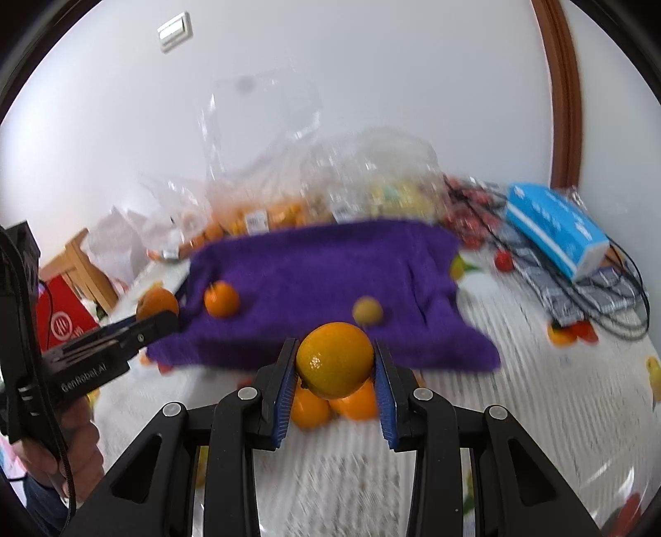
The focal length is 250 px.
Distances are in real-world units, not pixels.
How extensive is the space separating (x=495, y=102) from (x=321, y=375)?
0.56 meters

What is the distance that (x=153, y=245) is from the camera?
0.42m

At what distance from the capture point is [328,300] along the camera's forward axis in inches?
11.17

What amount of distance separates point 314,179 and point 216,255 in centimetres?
19.9

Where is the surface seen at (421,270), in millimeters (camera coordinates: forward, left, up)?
(255, -90, 11)

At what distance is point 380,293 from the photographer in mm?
277

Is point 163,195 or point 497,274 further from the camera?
point 163,195

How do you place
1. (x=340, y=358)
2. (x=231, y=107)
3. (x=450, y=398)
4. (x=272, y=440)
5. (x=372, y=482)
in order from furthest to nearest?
(x=231, y=107) → (x=450, y=398) → (x=372, y=482) → (x=340, y=358) → (x=272, y=440)

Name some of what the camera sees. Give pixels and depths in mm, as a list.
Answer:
- paler orange (335, 359): 97 mm

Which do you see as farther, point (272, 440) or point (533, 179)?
point (533, 179)

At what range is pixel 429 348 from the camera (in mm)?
187

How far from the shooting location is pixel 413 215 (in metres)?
0.32

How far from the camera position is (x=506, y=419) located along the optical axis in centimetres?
5.8

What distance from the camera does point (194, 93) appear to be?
1.226 feet

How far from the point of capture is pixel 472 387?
0.18 m

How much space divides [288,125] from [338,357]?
45.5cm

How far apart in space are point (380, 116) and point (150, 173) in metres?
0.58

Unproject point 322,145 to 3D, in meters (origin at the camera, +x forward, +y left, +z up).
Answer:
(0.306, 0.018, 0.181)
